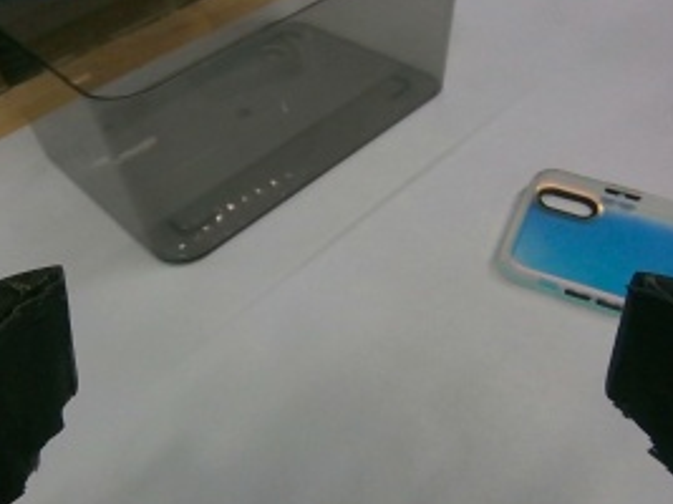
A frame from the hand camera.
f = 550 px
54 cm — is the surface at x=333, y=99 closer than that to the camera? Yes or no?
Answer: yes
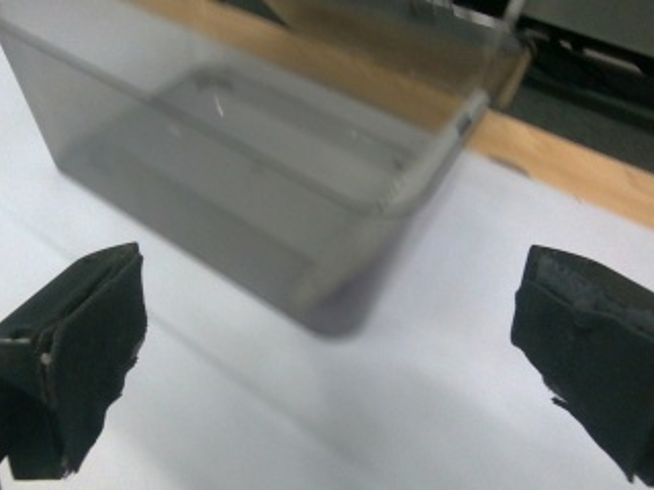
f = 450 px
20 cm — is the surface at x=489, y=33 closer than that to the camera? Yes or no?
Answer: no
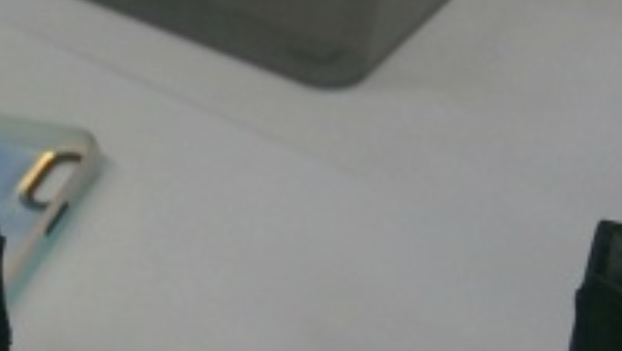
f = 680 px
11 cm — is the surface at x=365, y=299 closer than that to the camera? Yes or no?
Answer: no
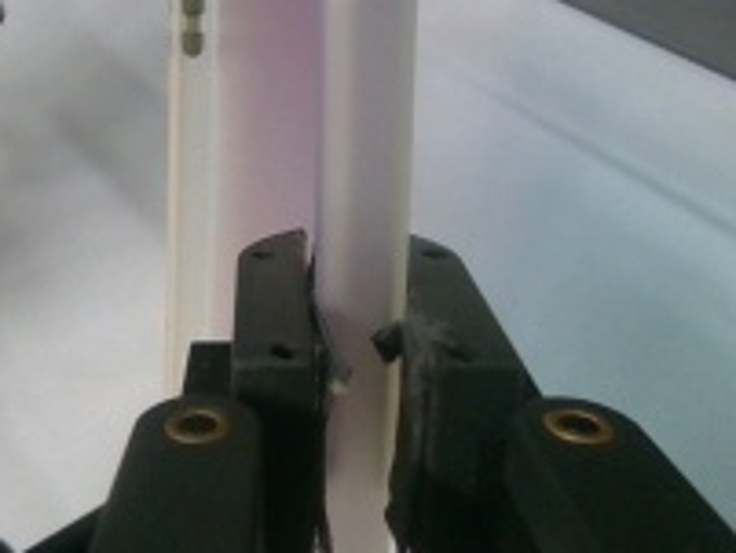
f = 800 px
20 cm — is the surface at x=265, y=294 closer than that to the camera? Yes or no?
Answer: yes
